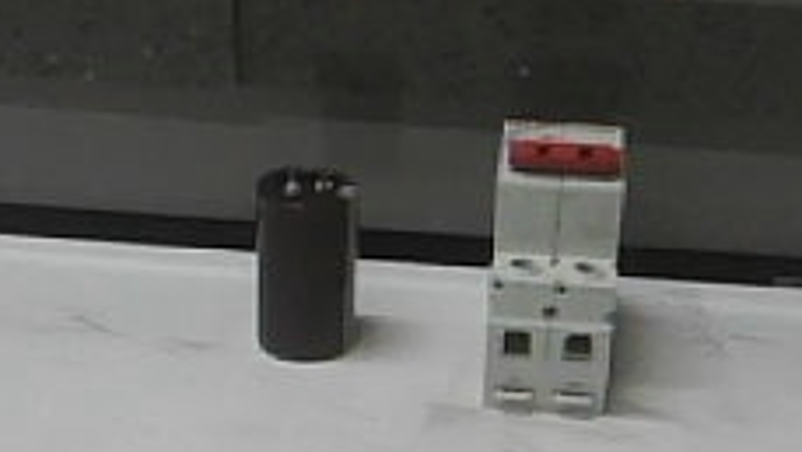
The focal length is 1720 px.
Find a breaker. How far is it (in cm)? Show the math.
Pixel: (555, 229)
Endpoints: (543, 409), (566, 123)
Size in pixels = sqrt((566 - 543)^2 + (409 - 123)^2) = 287 px
Actual size ≈ 8.1 cm
Depth = focal length * actual size / size in pixels = 1720 * 8.1 / 287 = 48.5 cm
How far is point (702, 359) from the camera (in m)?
0.529
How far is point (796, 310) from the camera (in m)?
0.559
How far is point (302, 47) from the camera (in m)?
0.542
